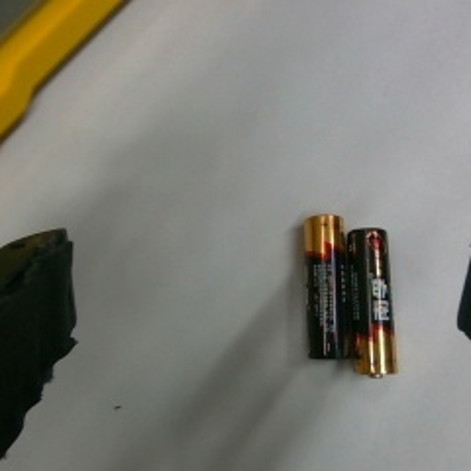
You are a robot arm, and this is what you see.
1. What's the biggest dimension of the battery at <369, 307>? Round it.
5 cm.
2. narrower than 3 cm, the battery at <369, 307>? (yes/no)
Yes.
